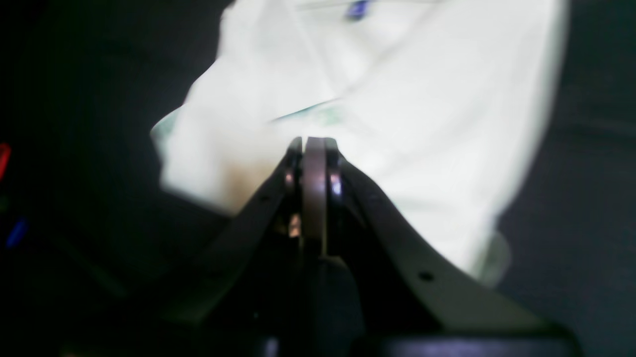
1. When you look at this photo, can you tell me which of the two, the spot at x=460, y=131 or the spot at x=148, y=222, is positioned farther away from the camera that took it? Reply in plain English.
Probably the spot at x=148, y=222.
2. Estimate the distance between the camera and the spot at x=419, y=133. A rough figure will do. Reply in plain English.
Close to 18 centimetres.
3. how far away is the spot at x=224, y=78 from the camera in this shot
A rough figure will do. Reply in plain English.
I'd say 24 centimetres.
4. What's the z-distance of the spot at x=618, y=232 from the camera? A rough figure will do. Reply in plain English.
Looks like 14 centimetres.
